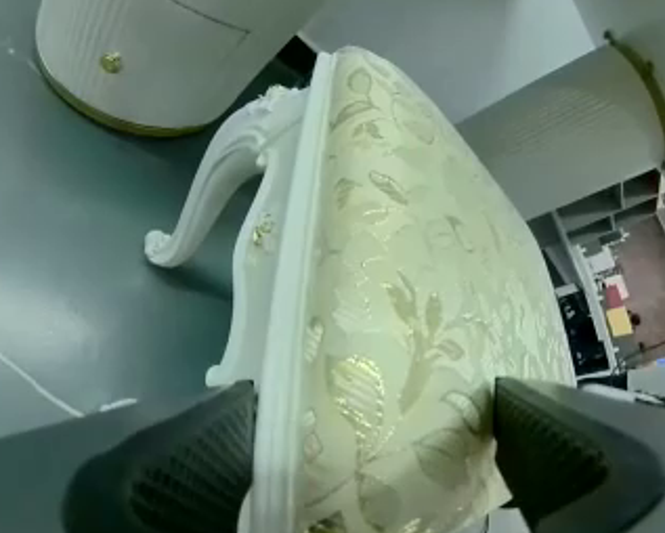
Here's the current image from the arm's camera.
Prompt: What's the range from the camera to the surface at (418,403)?
Response: The z-distance from the camera to the surface at (418,403) is 8.7 centimetres.

Prompt: What's the range from the camera to the surface at (519,462)?
Response: The z-distance from the camera to the surface at (519,462) is 7.8 centimetres.

Prompt: What's the range from the camera to the surface at (485,15)?
Response: The z-distance from the camera to the surface at (485,15) is 61.9 centimetres.

Prompt: What's the range from the camera to the surface at (577,76)?
Response: The z-distance from the camera to the surface at (577,76) is 43.1 centimetres.

Prompt: What's the range from the camera to the surface at (397,57)?
Response: The z-distance from the camera to the surface at (397,57) is 76.8 centimetres.

Prompt: What's the range from the camera to the surface at (628,131)?
Response: The z-distance from the camera to the surface at (628,131) is 41.0 centimetres.

Prompt: Can you tell how far the surface at (609,164) is from the camera?
Response: Relative to the camera, the surface at (609,164) sits at a depth of 47.7 centimetres.

